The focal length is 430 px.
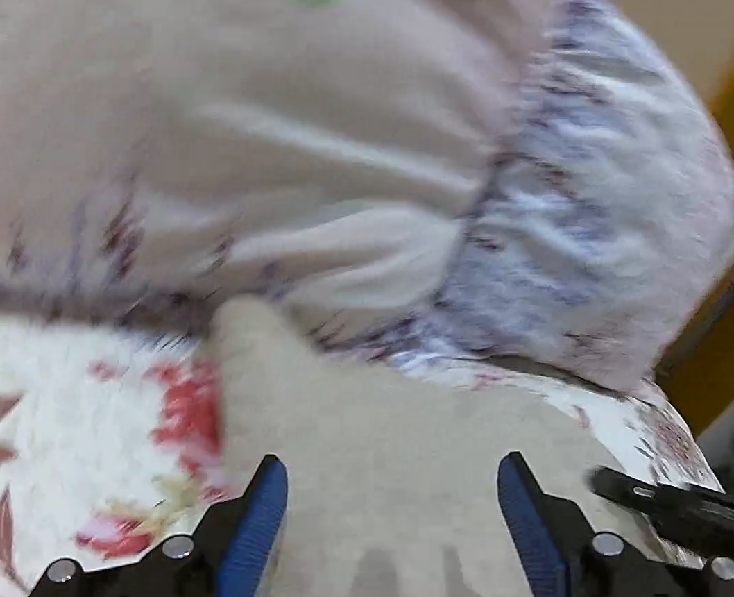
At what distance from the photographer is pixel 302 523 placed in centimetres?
13.1

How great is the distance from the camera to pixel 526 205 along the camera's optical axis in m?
0.338

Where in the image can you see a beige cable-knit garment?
(396, 460)

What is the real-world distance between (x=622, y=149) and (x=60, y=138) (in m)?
0.416

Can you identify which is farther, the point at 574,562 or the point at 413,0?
the point at 413,0

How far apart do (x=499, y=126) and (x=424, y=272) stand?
0.424ft

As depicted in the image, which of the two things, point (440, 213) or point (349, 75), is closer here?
point (349, 75)

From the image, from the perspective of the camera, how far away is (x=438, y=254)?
30.5cm

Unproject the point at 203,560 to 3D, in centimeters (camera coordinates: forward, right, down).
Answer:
(6.7, -3.3, 5.0)

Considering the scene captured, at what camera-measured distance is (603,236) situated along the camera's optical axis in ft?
1.159

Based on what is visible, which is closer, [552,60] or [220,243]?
[220,243]

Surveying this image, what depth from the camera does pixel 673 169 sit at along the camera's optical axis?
34.4 cm

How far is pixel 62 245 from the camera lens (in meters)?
0.178

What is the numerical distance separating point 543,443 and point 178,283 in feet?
0.803

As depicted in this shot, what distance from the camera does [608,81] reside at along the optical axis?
0.310 metres

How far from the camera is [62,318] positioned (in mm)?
207

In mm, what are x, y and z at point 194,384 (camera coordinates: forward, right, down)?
(220, -97, 45)
